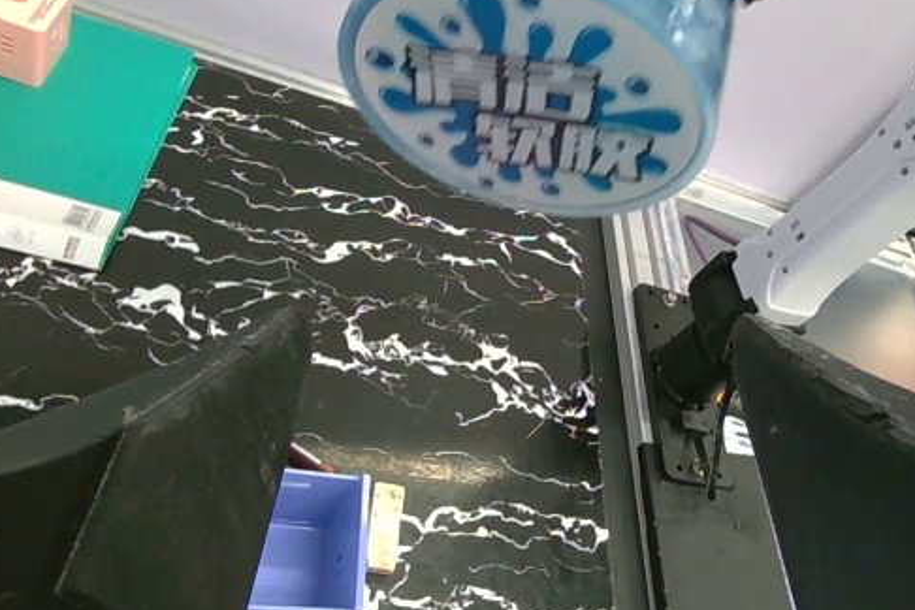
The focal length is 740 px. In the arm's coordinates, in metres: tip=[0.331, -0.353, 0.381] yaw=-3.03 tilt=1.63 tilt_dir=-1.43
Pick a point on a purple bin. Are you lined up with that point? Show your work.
Purple bin: at (313, 558)
Going straight down, the gripper lands at: (522, 329)
Gap right in the picture: about 0.019 m (measured parallel to the ground, though from here the point appears left of the landing spot)
Gap up in the picture: about 0.076 m (measured parallel to the ground, though from here the point appears below the landing spot)
Picture right, in the arm's axes = (cos(yaw), sin(yaw)) = (cos(-3.03), sin(-3.03)) = (-0.994, -0.111)
Picture up, in the arm's axes = (-sin(yaw), cos(yaw)) = (0.111, -0.994)
Move = gap right * picture right + gap up * picture up = 0.019 * (-0.994, -0.111) + 0.076 * (0.111, -0.994) = (-0.010, -0.078) m
Goal = tip + move = (0.331, -0.353) + (-0.010, -0.078) = (0.321, -0.431) m
Length of the move = sqrt((-0.010)^2 + (-0.078)^2) = 0.079 m
Lined up (within 0.02 m)? 0.079 >= 0.02, so no
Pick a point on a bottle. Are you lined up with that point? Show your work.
Bottle: at (535, 40)
Going straight down, the gripper lands at: (522, 329)
Gap right in the picture: about -0.024 m
Gap up in the picture: about 0.005 m
Picture right, in the arm's axes = (cos(yaw), sin(yaw)) = (cos(-3.03), sin(-3.03)) = (-0.994, -0.111)
Picture up, in the arm's axes = (-sin(yaw), cos(yaw)) = (0.111, -0.994)
Move = gap right * picture right + gap up * picture up = -0.024 * (-0.994, -0.111) + 0.005 * (0.111, -0.994) = (0.024, -0.002) m
Goal = tip + move = (0.331, -0.353) + (0.024, -0.002) = (0.355, -0.355) m
Length of the move = sqrt(0.024^2 + (-0.002)^2) = 0.024 m
Lined up (within 0.02 m)? 0.024 >= 0.02, so no
